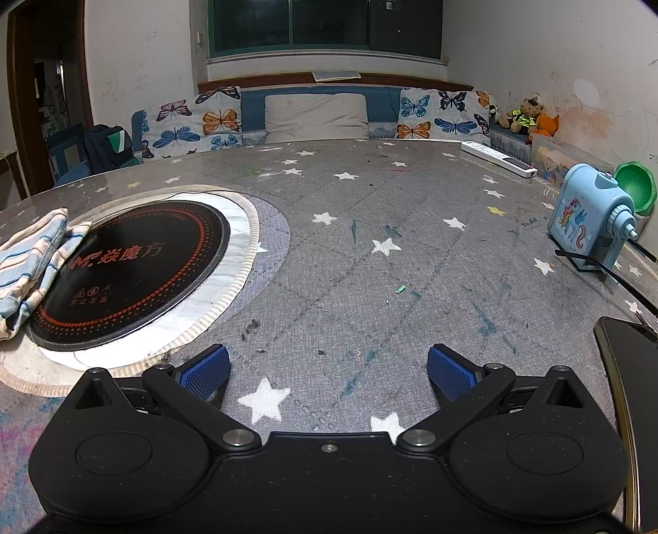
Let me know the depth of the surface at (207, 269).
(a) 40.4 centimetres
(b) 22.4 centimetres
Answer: b
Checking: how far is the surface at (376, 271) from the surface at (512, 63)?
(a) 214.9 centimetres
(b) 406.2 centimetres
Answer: a
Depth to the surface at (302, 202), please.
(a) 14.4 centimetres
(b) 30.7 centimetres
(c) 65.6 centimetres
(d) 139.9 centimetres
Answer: b
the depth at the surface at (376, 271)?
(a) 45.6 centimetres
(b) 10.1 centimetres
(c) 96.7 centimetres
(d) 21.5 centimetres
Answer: d
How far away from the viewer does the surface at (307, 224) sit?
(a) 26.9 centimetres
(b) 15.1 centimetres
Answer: a
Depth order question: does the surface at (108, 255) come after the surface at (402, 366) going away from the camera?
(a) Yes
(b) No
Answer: a
